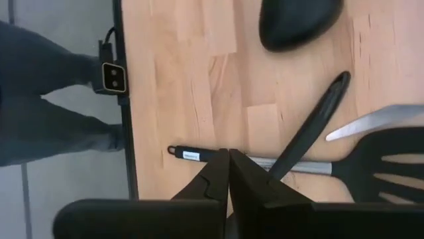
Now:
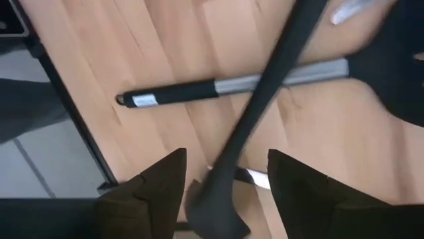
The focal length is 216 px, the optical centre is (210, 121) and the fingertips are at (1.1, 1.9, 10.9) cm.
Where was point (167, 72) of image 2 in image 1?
[212, 140]
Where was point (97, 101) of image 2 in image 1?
[152, 146]
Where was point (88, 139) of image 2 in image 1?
[131, 170]
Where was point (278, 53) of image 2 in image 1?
[289, 149]
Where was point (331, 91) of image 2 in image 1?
[320, 181]
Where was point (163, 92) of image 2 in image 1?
[207, 153]
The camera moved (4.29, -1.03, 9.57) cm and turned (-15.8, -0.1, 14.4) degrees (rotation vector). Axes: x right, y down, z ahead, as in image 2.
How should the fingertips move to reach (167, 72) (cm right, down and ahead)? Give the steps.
In image 1: (212, 140)
Lens distortion: small
Corrected for the turn = (212, 140) rotated by (15.8, 0.1, -14.4) degrees = (210, 79)
Shift in x = 210 - 167 = 43 px
Pixels from centre = 210 - 210 = 0 px
Depth = (focal length · move right - pixels from centre · move ahead) / shift = (216 · 4.29 - 0 · 9.57) / 43 = (926.64 - 0) / 43 = 926.64 / 43 = 21.5 cm
Right of the camera = (x - centre x) · depth / focal length = (167 - 210) · 21.5 / 216 = -4.3 cm
Down from the camera = (y - centre y) · depth / focal length = (72 - 121) · 21.5 / 216 = -4.9 cm
Offset = (right, down, depth) - fingertips = (-4.3, -4.9, 21.5) - (1.1, 1.9, 10.9) = (-5.4, -6.8, 10.6) cm
Is that point where the fingertips would close? no
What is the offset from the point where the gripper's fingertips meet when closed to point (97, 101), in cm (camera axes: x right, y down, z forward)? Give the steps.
In image 1: (152, 146)
Lens distortion: small
Corrected for the turn = (152, 146) rotated by (15.8, 0.1, -14.4) degrees = (153, 100)
Shift in x = 153 - 97 = 56 px
Pixels from centre = 153 - 210 = -57 px
Depth = (focal length · move right - pixels from centre · move ahead) / shift = (216 · 4.29 - (-57) · 9.57) / 56 = (926.64 - (-545.49)) / 56 = 1472.13 / 56 = 26.3 cm
Right of the camera = (x - centre x) · depth / focal length = (97 - 210) · 26.3 / 216 = -13.8 cm
Down from the camera = (y - centre y) · depth / focal length = (101 - 121) · 26.3 / 216 = -2.4 cm
Offset = (right, down, depth) - fingertips = (-13.8, -2.4, 26.3) - (1.1, 1.9, 10.9) = (-14.9, -4.3, 15.4) cm
Is that point where the fingertips would close? no
